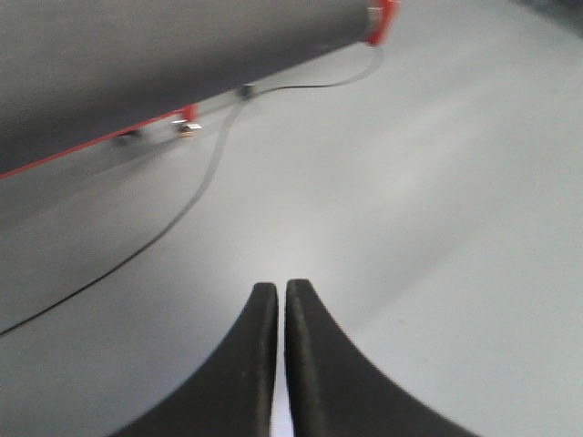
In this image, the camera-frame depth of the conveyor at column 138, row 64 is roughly 0.52 metres.
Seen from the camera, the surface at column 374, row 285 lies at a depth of 1.30 metres.
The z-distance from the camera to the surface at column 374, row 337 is 1.20 metres.
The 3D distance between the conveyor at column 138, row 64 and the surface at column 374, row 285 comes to 0.98 metres.
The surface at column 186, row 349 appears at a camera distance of 1.10 metres.
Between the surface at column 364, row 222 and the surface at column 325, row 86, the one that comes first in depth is the surface at column 364, row 222.
